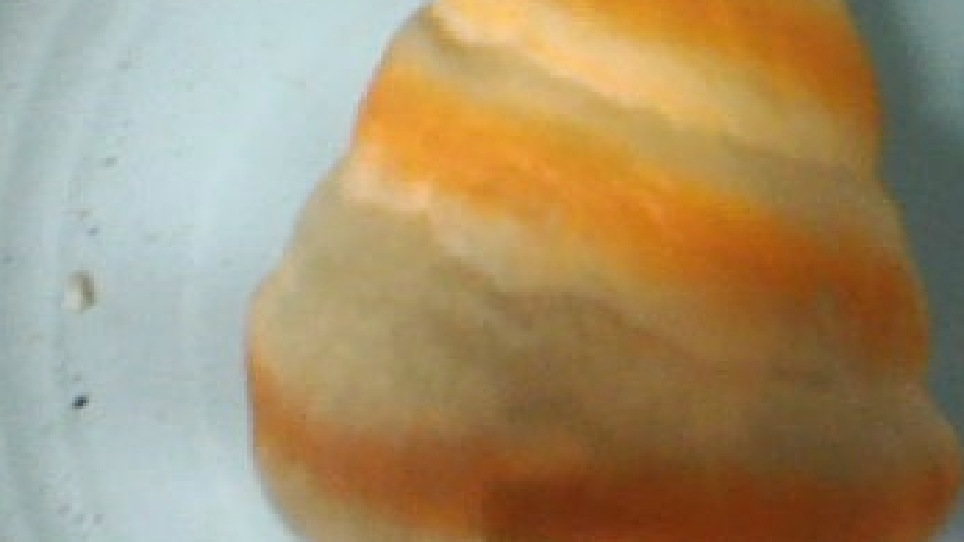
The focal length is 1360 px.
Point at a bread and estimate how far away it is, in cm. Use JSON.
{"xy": [601, 432], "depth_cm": 13.5}
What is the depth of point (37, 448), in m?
0.18
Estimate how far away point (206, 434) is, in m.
0.18
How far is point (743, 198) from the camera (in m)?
0.15
